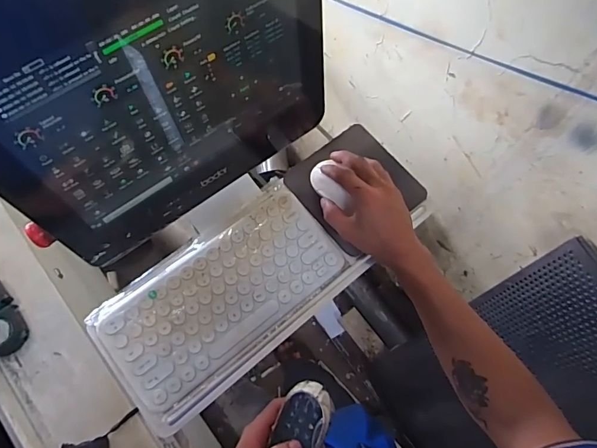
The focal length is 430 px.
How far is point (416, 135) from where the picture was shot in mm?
967

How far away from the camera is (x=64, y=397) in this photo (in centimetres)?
78.5

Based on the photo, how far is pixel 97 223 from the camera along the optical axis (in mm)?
431

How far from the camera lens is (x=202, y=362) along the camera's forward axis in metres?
0.50

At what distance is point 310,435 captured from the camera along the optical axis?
1.600 ft

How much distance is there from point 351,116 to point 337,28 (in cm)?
24.3

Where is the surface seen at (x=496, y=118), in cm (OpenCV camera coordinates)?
(34.3, -18.3, 73.8)

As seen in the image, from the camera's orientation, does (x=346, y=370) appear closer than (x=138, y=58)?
No

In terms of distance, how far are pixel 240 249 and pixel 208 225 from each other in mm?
63

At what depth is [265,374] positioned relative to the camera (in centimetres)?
156.6

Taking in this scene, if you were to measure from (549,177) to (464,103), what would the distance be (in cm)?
19.7

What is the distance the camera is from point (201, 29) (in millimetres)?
353

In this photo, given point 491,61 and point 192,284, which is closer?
point 192,284

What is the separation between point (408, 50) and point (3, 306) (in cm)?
91.5

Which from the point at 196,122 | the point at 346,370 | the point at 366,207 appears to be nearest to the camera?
the point at 196,122

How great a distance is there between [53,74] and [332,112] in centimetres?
95.1

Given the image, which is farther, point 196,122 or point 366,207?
point 366,207

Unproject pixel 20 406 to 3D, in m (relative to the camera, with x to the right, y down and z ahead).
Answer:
(-0.497, 0.326, 0.777)

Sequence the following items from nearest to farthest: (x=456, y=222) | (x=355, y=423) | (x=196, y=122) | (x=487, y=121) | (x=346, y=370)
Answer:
1. (x=196, y=122)
2. (x=355, y=423)
3. (x=487, y=121)
4. (x=456, y=222)
5. (x=346, y=370)

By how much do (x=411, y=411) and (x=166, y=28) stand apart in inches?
58.77

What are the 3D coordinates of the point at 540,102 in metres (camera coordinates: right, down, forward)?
(0.373, -0.187, 0.656)

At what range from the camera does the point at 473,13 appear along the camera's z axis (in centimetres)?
65.7

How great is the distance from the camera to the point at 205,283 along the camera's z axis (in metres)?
0.52
